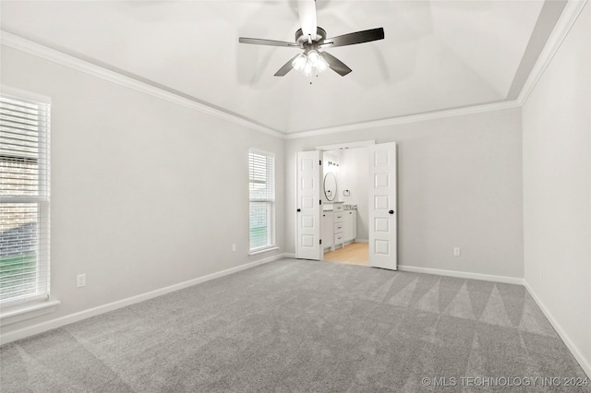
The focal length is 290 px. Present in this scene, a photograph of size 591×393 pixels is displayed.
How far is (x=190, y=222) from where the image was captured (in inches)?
160

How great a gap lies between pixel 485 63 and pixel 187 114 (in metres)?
3.83

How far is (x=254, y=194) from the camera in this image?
531 centimetres

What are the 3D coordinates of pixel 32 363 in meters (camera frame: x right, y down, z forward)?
(-1.90, 1.21, 2.12)

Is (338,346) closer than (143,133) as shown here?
Yes

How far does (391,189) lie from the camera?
4.84 m

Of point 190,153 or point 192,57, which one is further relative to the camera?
point 190,153

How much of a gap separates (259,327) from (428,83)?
383cm

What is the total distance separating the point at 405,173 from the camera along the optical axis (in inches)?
192

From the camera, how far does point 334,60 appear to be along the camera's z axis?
289cm

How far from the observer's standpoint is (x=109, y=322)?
111 inches

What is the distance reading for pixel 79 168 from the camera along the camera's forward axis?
2.91 meters

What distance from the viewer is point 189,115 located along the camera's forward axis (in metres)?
4.07

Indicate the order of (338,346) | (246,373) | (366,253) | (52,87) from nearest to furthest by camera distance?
(246,373) < (338,346) < (52,87) < (366,253)

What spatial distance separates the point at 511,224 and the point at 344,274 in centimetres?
245

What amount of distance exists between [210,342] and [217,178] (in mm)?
2593

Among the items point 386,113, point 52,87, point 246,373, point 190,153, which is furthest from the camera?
point 386,113

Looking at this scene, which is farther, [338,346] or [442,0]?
[442,0]

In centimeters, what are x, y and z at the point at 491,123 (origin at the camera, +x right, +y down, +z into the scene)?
(286, -107, 427)

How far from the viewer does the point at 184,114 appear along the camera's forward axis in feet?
13.1

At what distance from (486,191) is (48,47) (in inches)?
214

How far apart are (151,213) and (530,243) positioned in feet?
15.4

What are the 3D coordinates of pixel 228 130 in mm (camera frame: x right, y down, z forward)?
(-1074, -1060, 4703)
